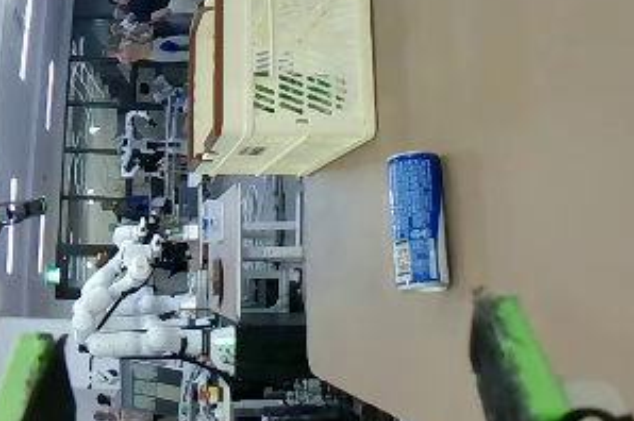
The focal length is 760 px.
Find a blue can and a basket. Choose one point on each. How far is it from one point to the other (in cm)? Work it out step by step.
Blue can: pixel (413, 171), depth: about 74.1 cm
Basket: pixel (281, 37), depth: about 95.3 cm
Difference in the image plane: about 20.0 cm
Depth difference = 95.3 - 74.1 = 21.2 cm
Total distance = sqrt(difference in the image plane^2 + depth difference^2) = sqrt(20.0^2 + 21.2^2) = 29.1 cm
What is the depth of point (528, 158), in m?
0.594
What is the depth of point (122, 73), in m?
4.892
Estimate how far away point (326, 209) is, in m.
1.190
